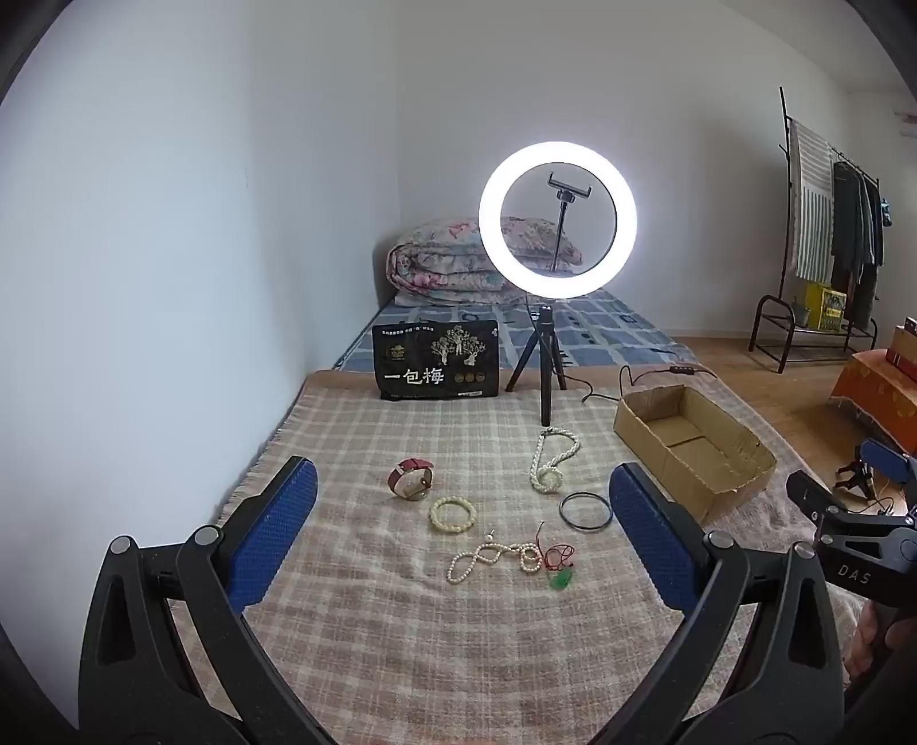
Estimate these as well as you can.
Turning the photo upside down by spinning it 180 degrees, on which side would the cardboard box located at (708, 461) appear, right or left?
left
Suppose a robot must pull the cardboard box located at (708, 461), not push it, so it lines up with the image centre. Which side of the cardboard box located at (708, 461) should the gripper hold, right or left?
left
